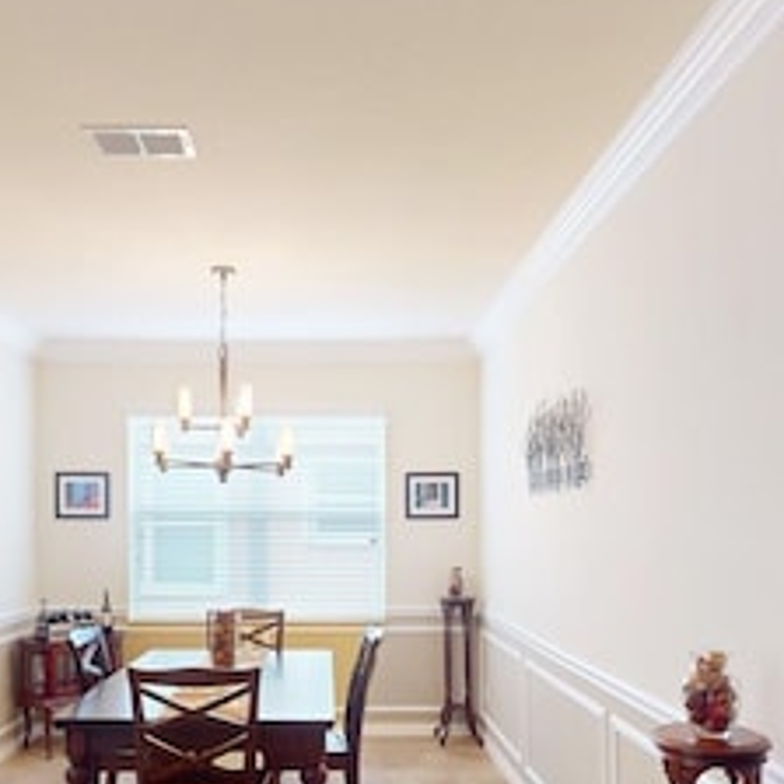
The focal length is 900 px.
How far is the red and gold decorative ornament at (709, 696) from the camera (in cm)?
200.6
